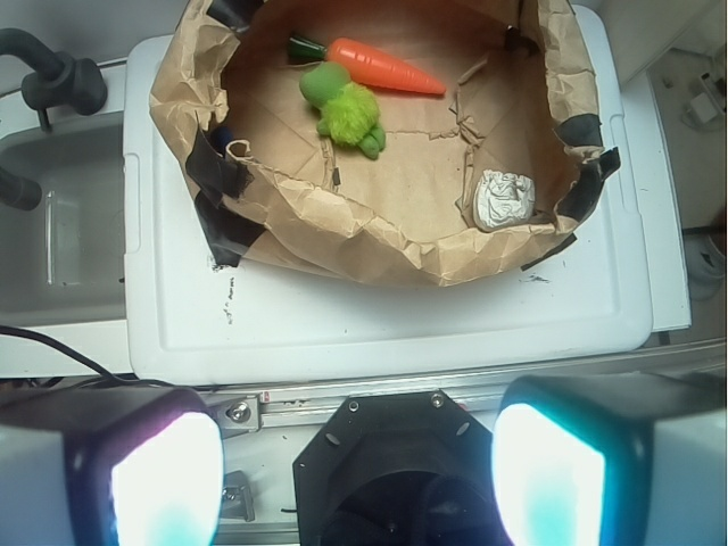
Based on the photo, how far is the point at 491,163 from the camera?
0.305 metres

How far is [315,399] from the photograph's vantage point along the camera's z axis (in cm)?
31.4

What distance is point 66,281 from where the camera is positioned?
0.346 metres

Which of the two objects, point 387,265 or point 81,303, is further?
point 81,303

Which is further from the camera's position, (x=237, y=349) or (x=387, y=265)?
(x=237, y=349)

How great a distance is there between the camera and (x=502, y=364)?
306 mm

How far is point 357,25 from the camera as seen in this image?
32.3 cm

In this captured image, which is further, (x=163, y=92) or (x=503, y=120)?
(x=503, y=120)

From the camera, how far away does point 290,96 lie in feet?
1.067

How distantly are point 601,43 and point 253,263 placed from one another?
36.7cm

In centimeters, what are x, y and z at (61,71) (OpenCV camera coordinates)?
(-24.9, -18.2, 30.1)

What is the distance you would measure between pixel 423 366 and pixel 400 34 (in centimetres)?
29.0

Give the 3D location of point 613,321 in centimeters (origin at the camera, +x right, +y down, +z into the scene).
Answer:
(22.6, 3.6, 30.5)

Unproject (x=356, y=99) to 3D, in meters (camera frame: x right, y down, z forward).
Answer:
(0.009, -0.141, 0.292)

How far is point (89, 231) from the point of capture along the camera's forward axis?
1.144 ft

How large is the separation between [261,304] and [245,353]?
4.3cm

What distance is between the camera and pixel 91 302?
0.342 m

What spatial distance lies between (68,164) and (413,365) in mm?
381

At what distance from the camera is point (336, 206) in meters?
0.200

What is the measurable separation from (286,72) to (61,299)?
11.80 inches

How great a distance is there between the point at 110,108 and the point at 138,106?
0.122ft
